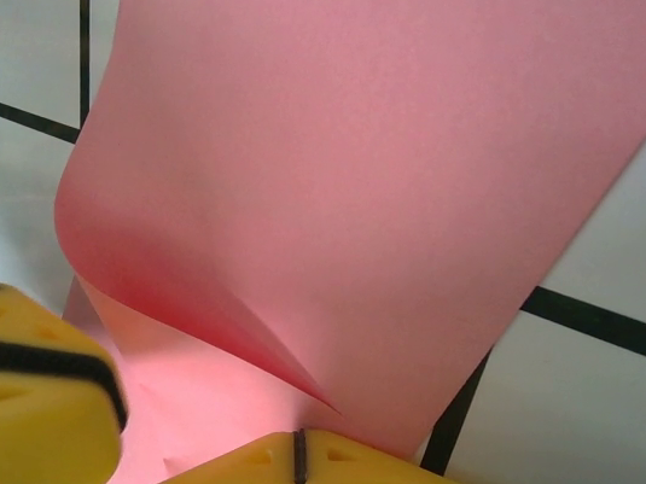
Input: In the gripper's own coordinates, how far up or down is the thin pink-red paper sheet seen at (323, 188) from its approach axis? Answer in a sentence.
Output: On the wrist cam picture, the thin pink-red paper sheet is away from where the fingers aim, vertically, by 5.1 centimeters up.
Input: How far ahead of the fingertips is the thin pink-red paper sheet, measured along the gripper's pointing direction? Answer in a sentence.
Output: In the pointing direction, the distance still to close between the jaws and the thin pink-red paper sheet is 1.0 centimeters.
